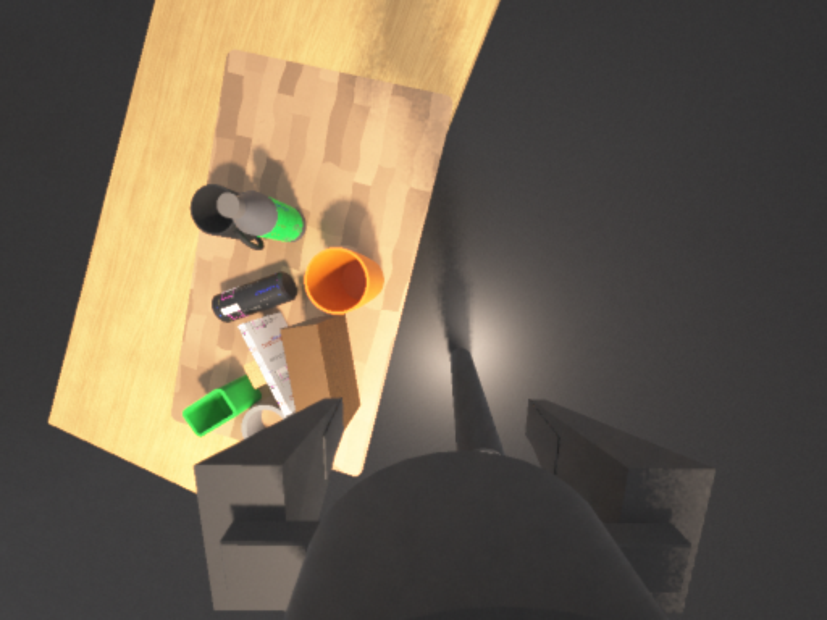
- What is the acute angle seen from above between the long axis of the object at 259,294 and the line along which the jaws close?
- 19 degrees
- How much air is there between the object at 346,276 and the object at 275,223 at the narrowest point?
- 8.7 cm
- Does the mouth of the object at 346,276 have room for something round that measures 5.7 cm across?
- yes
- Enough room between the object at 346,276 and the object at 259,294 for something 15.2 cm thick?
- no
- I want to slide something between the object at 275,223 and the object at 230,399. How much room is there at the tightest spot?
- 26.0 cm
